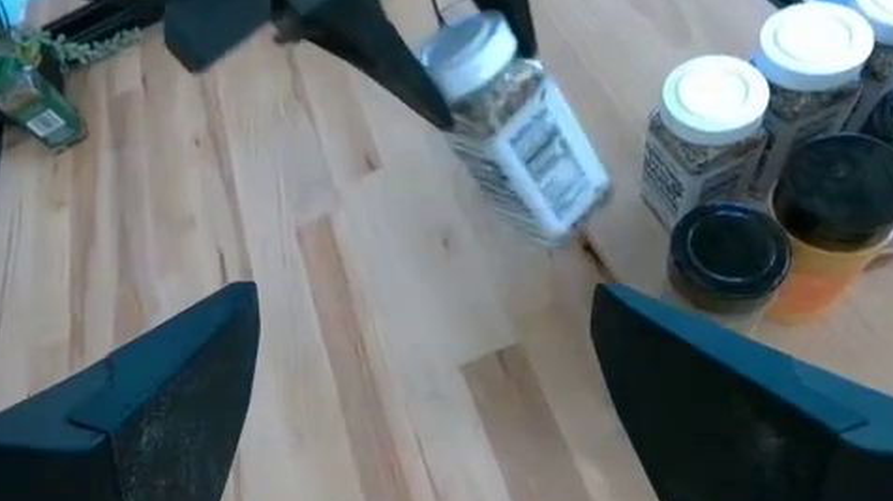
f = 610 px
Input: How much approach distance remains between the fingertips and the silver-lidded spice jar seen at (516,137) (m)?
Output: ~0.150 m
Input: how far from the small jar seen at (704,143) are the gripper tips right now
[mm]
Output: ~232 mm
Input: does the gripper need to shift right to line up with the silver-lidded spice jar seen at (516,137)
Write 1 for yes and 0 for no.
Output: 1
